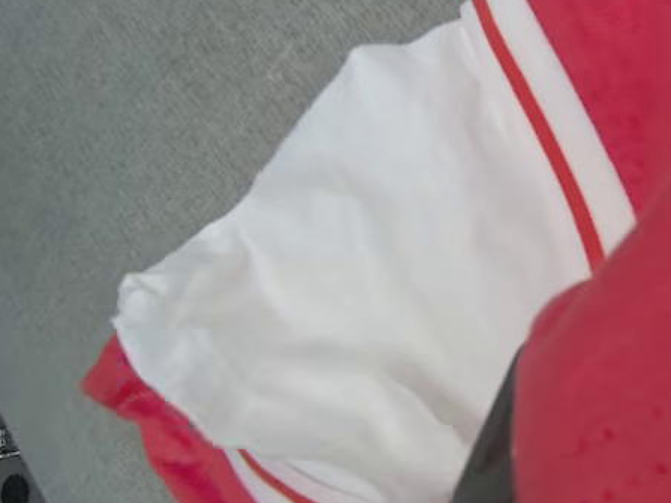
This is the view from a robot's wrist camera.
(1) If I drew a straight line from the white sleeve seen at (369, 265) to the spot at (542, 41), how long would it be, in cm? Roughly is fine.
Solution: 6 cm.
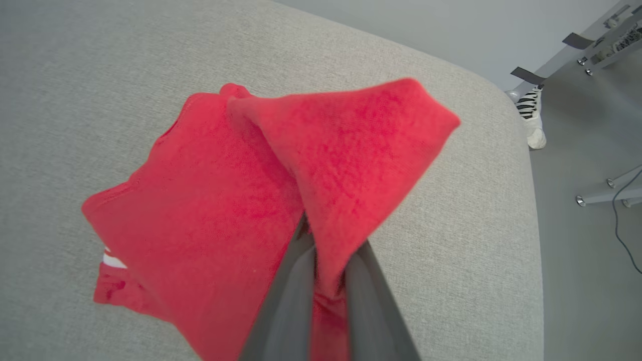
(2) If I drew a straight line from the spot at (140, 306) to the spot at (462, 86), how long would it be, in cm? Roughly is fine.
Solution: 44 cm.
